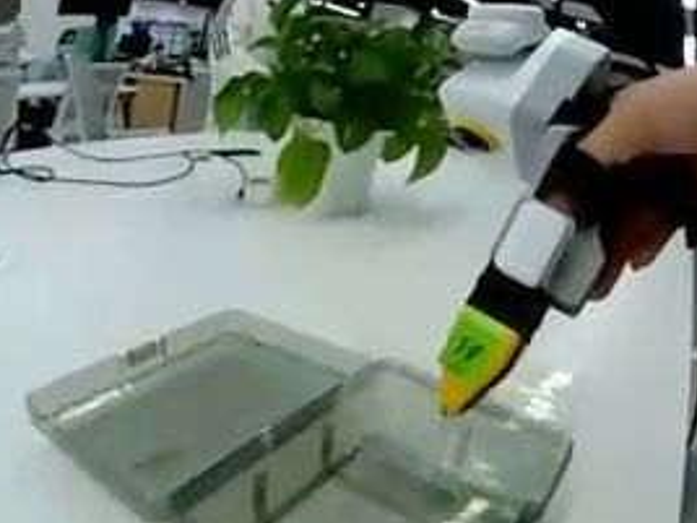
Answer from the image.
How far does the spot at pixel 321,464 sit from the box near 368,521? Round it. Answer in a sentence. They're about 4 centimetres apart.
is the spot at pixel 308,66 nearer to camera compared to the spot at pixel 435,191 yes
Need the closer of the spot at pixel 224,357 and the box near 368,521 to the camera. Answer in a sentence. The box near 368,521 is closer.
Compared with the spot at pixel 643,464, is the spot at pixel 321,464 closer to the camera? yes
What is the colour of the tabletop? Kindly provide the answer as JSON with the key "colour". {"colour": "white"}
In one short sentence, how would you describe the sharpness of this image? The image is somewhat blurry, with little fine detail.
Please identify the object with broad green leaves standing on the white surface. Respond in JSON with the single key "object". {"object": "potted plant"}
